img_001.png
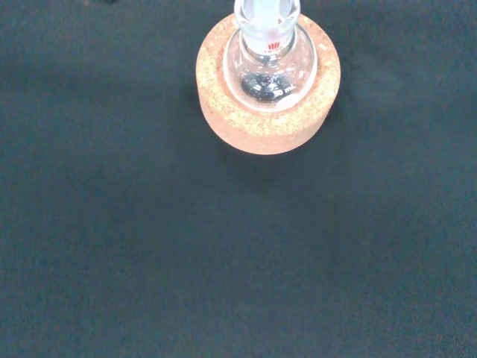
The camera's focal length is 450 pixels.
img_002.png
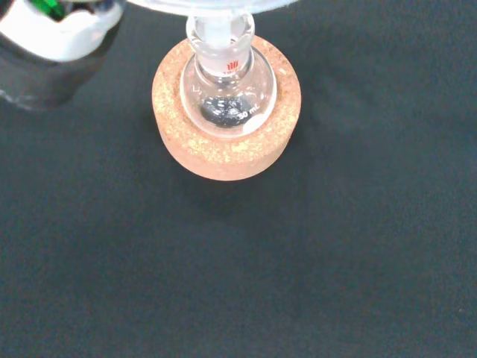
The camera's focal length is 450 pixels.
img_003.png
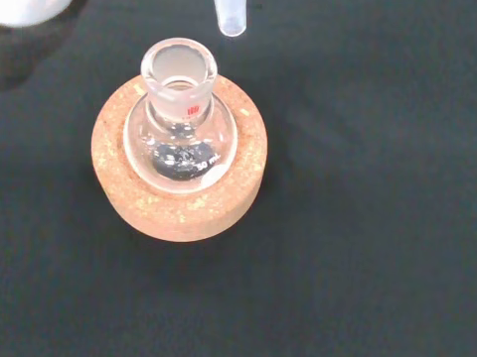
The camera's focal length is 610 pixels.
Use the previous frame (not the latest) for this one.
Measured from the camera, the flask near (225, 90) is 21.8 cm away.
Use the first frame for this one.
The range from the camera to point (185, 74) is 27.6 cm.
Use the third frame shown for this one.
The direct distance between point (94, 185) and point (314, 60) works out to 13.2 cm.
